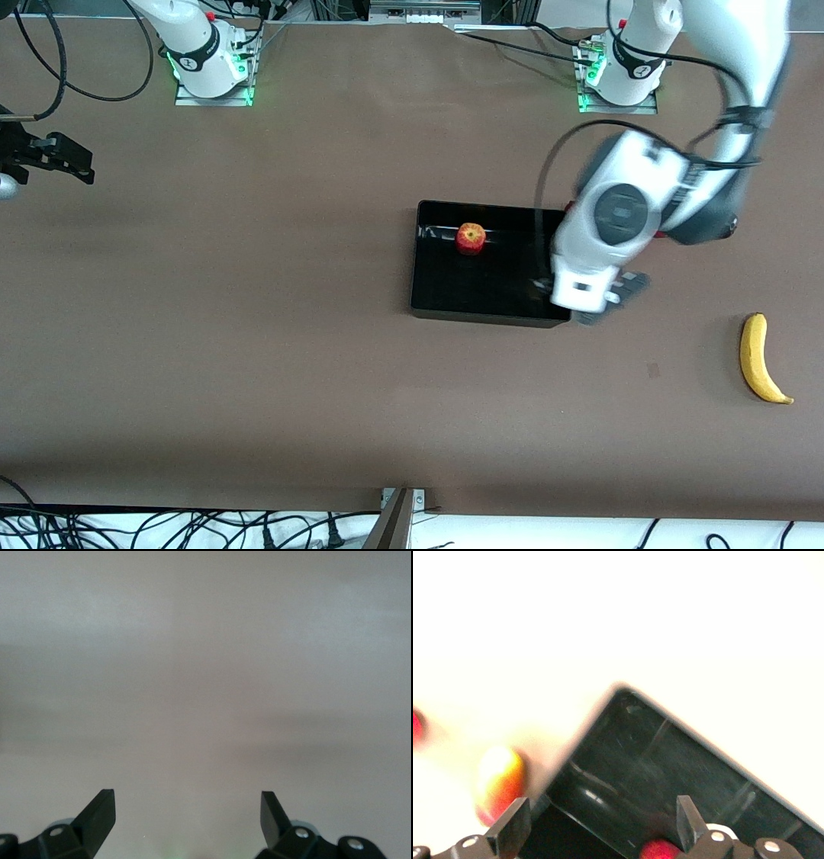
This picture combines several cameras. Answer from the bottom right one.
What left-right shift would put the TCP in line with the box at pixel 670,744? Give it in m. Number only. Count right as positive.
0.078
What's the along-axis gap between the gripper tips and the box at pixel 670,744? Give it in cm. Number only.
17.9
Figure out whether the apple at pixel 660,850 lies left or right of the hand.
right
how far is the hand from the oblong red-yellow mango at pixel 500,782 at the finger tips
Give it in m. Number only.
0.230
